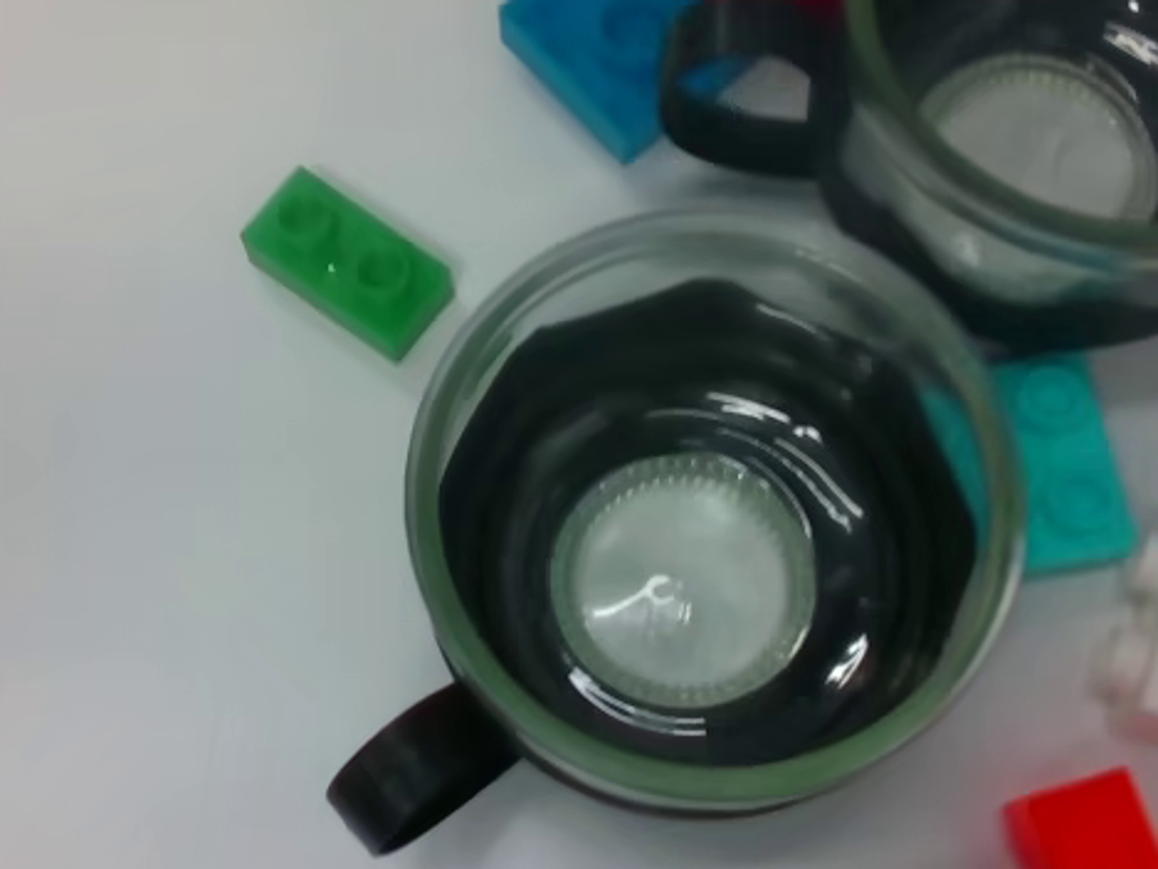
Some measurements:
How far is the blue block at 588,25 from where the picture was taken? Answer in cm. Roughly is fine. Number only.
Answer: 25
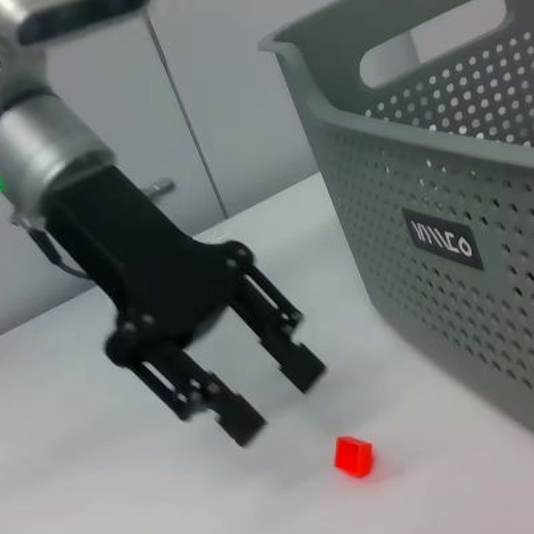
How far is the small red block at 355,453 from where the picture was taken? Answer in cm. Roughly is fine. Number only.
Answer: 41
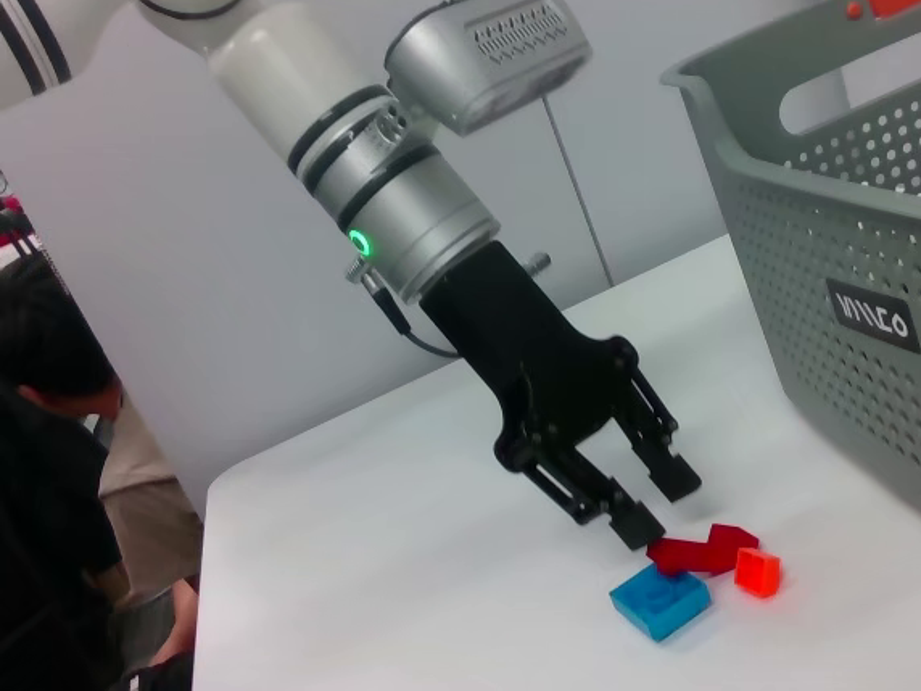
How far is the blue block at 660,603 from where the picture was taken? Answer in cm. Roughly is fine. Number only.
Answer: 43
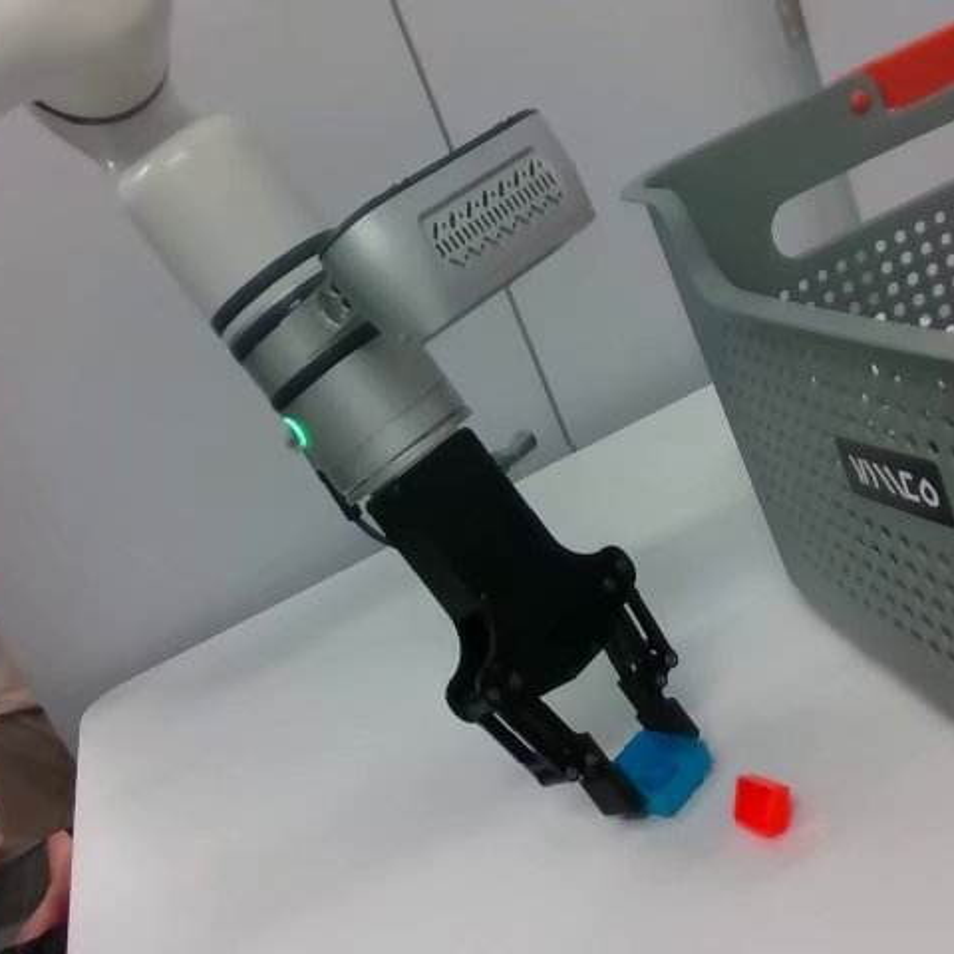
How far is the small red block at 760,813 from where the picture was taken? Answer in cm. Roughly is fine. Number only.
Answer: 42
